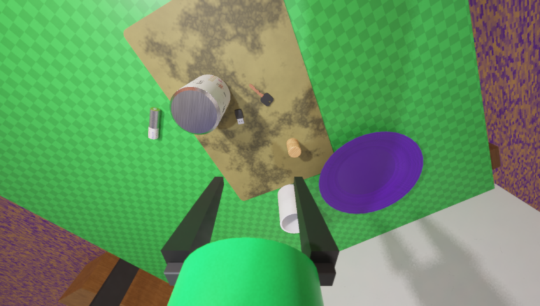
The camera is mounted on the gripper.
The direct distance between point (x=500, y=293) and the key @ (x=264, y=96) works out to 62.8 cm.
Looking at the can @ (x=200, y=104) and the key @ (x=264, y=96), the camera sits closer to the can.
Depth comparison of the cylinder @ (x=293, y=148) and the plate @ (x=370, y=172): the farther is the plate.
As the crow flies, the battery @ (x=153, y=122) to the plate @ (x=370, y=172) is 50.4 cm.
